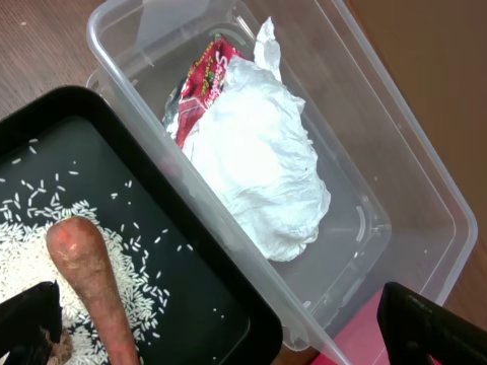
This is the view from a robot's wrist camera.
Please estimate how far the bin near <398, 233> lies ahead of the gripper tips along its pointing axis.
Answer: The bin near <398, 233>: 23.1 centimeters.
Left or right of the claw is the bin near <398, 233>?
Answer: Right, I think.
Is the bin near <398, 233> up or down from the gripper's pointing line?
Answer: Move down.
